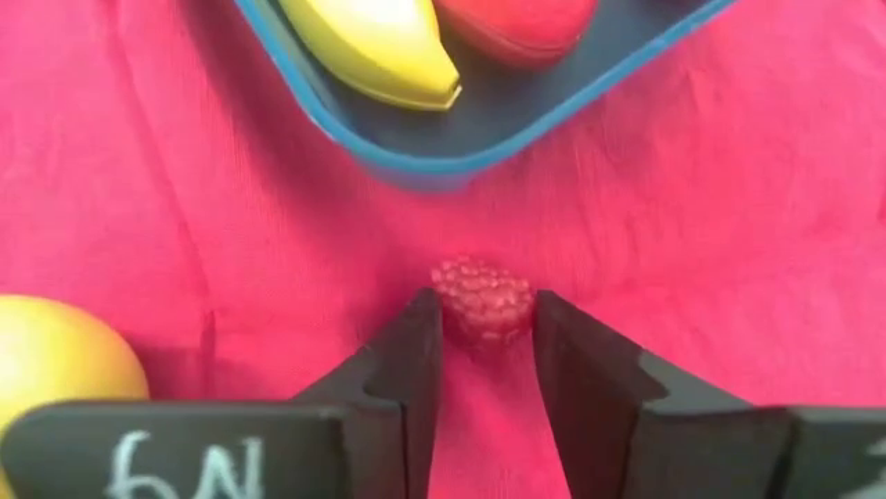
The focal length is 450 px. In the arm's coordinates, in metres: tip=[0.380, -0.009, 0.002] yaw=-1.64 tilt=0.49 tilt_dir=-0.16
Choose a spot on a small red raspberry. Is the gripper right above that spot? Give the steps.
Small red raspberry: at (482, 300)
Where the gripper would land: (482, 323)
Offset right in the image: about 0.000 m
Offset up in the image: about 0.006 m
Image right, in the arm's axes = (cos(yaw), sin(yaw)) = (cos(-1.64), sin(-1.64)) = (-0.069, -0.998)
Image up, in the arm's axes = (-sin(yaw), cos(yaw)) = (0.998, -0.069)
Move = offset right * image right + offset up * image up = 0.000 * (-0.069, -0.998) + 0.006 * (0.998, -0.069) = (0.006, 0.000) m
Goal = tip + move = (0.380, -0.009) + (0.006, 0.000) = (0.386, -0.009) m
Distance to move = sqrt(0.006^2 + 0.000^2) = 0.006 m
Lined up (within 0.02 m)? 0.006 < 0.02, so yes
